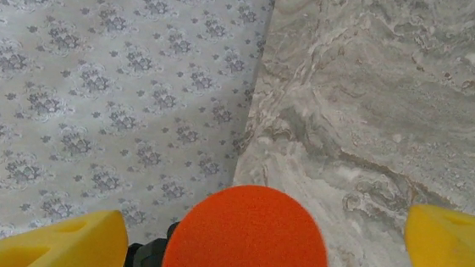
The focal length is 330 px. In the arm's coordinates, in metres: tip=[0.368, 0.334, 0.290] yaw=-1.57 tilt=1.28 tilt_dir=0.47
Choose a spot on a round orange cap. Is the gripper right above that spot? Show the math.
Round orange cap: pixel (245, 241)
Going straight down, the gripper lands at: (311, 230)
Gap right in the picture ≈ -0.014 m
Gap up in the picture ≈ -0.002 m
Picture right, in the arm's axes = (cos(yaw), sin(yaw)) = (cos(-1.57), sin(-1.57)) = (0.001, -1.000)
Picture up, in the arm's axes = (-sin(yaw), cos(yaw)) = (1.000, 0.001)
Move = gap right × picture right + gap up × picture up = -0.014 × (0.001, -1.000) + (-0.002) × (1.000, 0.001) = (-0.002, 0.014) m
New position = tip + move = (0.368, 0.334) + (-0.002, 0.014) = (0.366, 0.348) m
Distance to move = √((-0.002)² + 0.014²) = 0.014 m
Lined up (within 0.02 m)? 0.014 < 0.02, so yes
